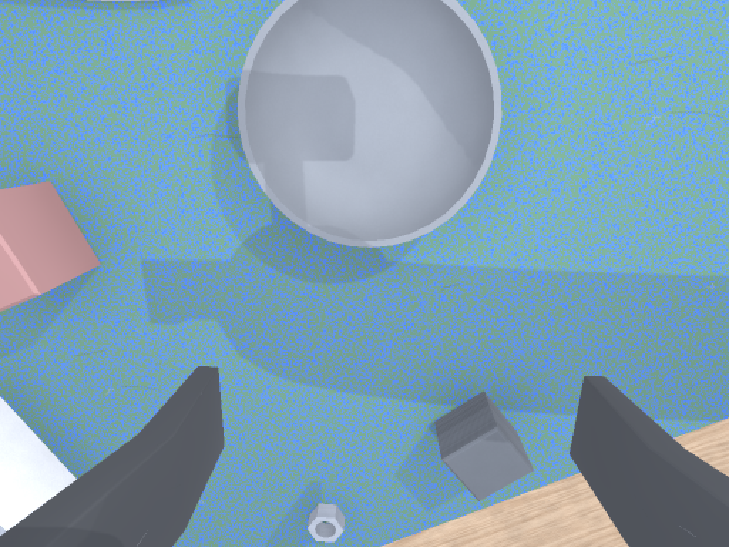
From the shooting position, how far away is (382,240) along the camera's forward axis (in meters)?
0.196

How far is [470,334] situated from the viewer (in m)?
0.239

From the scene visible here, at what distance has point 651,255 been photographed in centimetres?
22.2

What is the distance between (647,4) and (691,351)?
17.1cm

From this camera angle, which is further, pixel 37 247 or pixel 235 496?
pixel 235 496

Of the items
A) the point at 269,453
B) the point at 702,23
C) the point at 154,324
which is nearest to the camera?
the point at 702,23

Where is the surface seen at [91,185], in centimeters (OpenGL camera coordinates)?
(-13.4, 4.3, -22.0)

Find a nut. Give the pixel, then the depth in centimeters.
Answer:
(323,527), 28.0 centimeters

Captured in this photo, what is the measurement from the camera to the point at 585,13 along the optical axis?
19.0cm

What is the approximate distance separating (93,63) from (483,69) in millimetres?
172

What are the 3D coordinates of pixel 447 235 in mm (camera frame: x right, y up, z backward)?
(41, 19, -222)

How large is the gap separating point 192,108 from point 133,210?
0.195 ft

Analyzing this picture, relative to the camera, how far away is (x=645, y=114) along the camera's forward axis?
202 mm

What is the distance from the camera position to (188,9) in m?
0.195

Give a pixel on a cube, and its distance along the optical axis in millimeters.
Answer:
(37, 244), 199 millimeters

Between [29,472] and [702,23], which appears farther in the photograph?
[29,472]

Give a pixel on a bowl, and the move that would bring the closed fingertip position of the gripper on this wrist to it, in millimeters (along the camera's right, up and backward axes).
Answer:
(369, 116), offset (-7, 107, -86)

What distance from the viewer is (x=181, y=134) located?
0.693 ft

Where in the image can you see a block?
[481,446]

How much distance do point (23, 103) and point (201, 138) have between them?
0.275ft

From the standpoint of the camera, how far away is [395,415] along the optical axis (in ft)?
0.841
